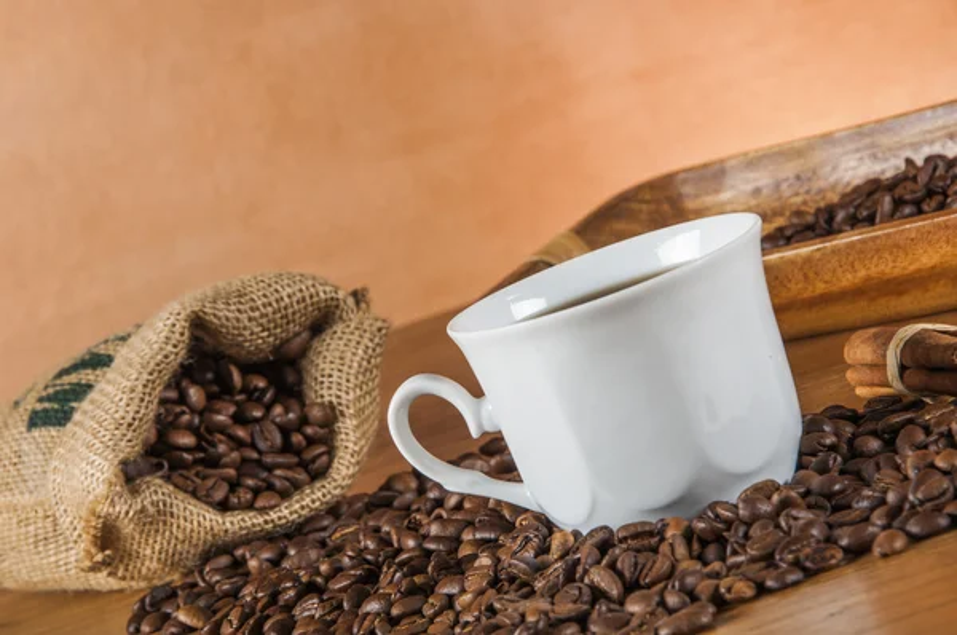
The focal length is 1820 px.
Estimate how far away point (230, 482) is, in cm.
58.3
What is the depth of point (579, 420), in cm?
45.1
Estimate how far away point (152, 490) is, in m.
0.56
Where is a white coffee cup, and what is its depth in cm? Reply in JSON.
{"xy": [626, 380], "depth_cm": 44.5}
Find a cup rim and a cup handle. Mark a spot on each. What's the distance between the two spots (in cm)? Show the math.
Cup rim: pixel (611, 295), depth ≈ 43.9 cm
Cup handle: pixel (476, 428), depth ≈ 48.0 cm
Offset across the image ≈ 4.8 cm
Depth offset = 48.0 - 43.9 = 4.1 cm
Straight-line distance = √(offset across the image² + depth offset²) = √(4.8² + 4.1²) = 6.3 cm
